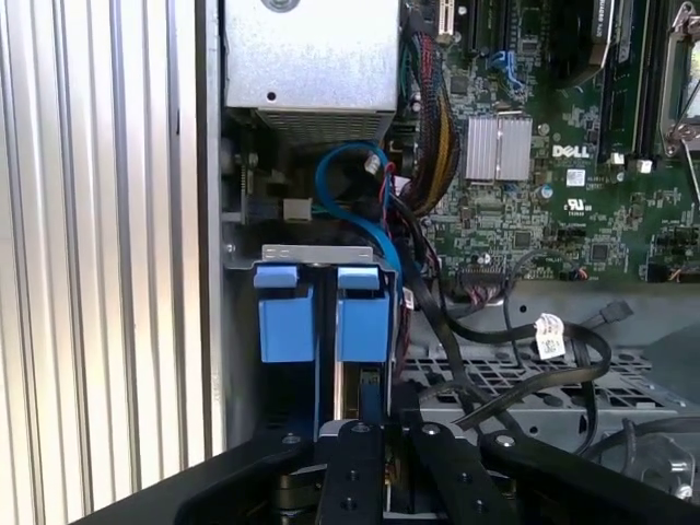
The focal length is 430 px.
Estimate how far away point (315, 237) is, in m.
0.225
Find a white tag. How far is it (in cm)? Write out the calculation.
Location: (550, 327)
Opposite edges: (548, 314), (551, 357)
Size in pixels = √((551 - 548)² + (357 - 314)²) = 43 px
Real size ≈ 3.3 cm
Depth = focal length · real size / size in pixels = 430 · 3.3 / 43 = 33.0 cm
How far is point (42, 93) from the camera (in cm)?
31.3
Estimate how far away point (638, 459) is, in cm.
21.1
